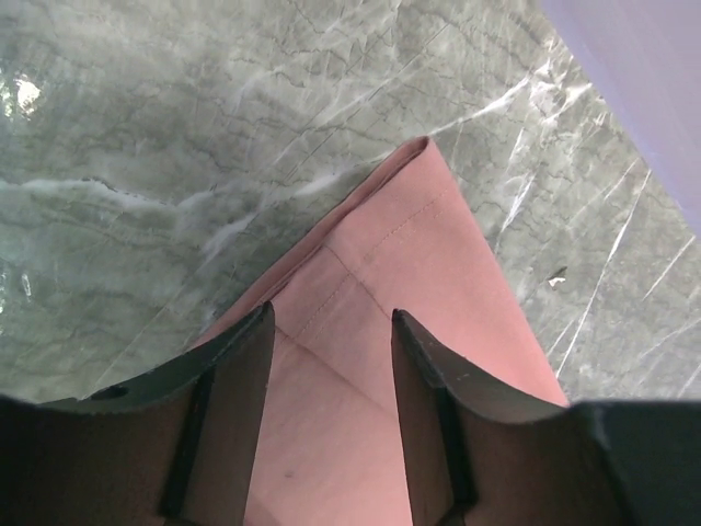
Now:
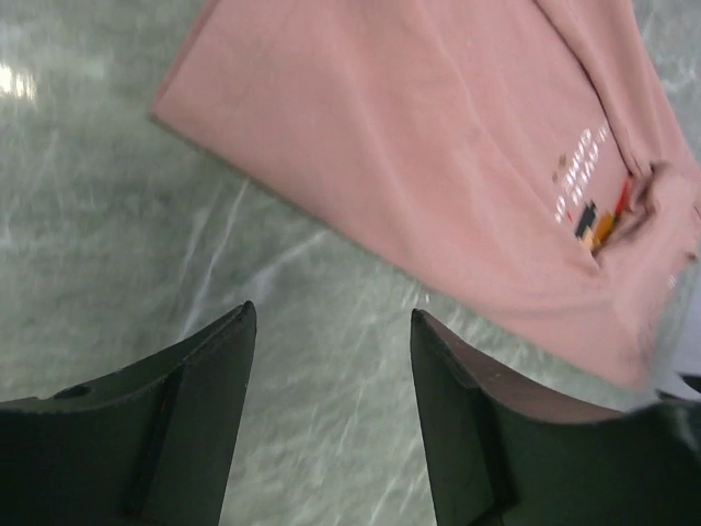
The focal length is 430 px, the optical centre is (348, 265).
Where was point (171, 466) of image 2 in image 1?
on the gripper
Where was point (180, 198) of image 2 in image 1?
out of view
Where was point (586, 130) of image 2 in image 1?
out of view
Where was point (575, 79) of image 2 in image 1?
out of view
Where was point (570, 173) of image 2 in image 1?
out of view
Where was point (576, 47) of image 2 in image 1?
out of view
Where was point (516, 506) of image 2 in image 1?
on the gripper
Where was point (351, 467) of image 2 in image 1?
out of view
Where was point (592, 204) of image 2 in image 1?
out of view
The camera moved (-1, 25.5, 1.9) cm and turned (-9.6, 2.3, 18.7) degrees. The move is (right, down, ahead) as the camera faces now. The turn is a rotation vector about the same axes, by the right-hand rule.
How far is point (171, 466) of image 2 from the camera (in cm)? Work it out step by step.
Match in image 1: it moves with the camera, so can't triangulate
Depth ≈ 8.2 cm
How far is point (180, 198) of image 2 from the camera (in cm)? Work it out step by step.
Match in image 1: out of view, so can't triangulate
Depth ≈ 18.0 cm
